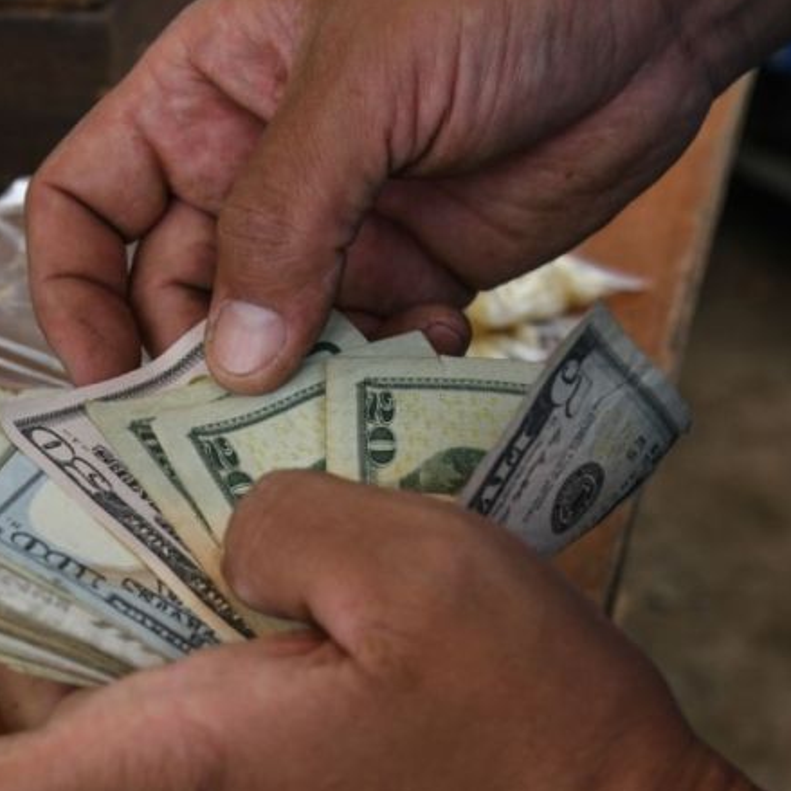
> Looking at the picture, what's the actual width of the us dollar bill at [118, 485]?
around 6.2 centimetres
